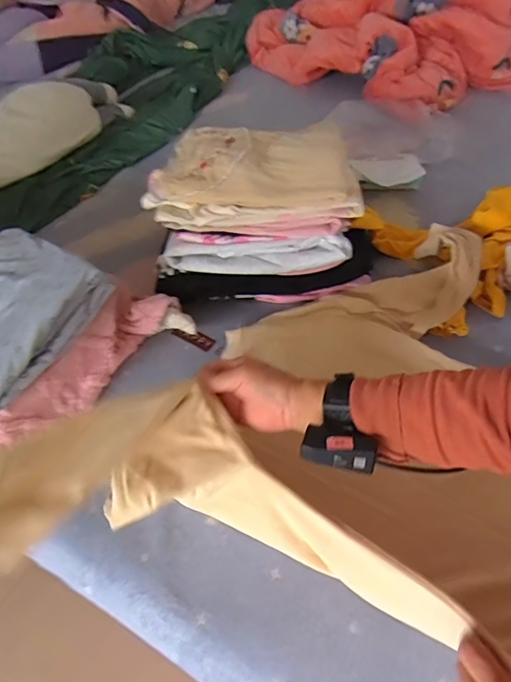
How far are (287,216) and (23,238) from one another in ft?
1.369

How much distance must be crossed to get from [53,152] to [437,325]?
3.096 feet

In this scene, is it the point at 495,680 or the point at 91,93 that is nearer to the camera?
the point at 495,680

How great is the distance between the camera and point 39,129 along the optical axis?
3.454 feet

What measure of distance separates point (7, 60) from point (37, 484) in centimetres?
168.0

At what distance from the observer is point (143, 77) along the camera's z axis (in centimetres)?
146.6

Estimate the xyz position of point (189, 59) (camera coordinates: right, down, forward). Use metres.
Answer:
(-0.210, -0.899, 1.477)

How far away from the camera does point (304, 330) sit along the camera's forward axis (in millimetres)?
712

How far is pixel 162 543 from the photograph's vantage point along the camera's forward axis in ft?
1.841

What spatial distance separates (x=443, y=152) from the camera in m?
1.088

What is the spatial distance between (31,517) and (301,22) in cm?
160.9

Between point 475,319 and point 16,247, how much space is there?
73.6 cm

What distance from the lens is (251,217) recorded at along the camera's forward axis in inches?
28.39

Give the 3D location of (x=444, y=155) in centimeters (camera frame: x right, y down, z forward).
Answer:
(44.4, -43.7, 108.7)

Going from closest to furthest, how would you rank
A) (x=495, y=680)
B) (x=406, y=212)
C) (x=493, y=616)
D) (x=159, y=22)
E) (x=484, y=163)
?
(x=495, y=680) → (x=493, y=616) → (x=406, y=212) → (x=484, y=163) → (x=159, y=22)

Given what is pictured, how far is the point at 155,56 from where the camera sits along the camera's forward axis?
1.495 m

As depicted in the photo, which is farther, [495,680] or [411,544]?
[411,544]

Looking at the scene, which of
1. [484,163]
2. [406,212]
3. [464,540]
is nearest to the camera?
[464,540]

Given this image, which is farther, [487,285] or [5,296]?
[487,285]

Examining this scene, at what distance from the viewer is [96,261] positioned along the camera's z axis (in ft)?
3.166

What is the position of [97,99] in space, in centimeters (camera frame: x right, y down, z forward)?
(-40.4, -61.7, 118.2)

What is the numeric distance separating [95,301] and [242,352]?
0.751ft

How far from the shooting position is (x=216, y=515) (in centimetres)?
54.3
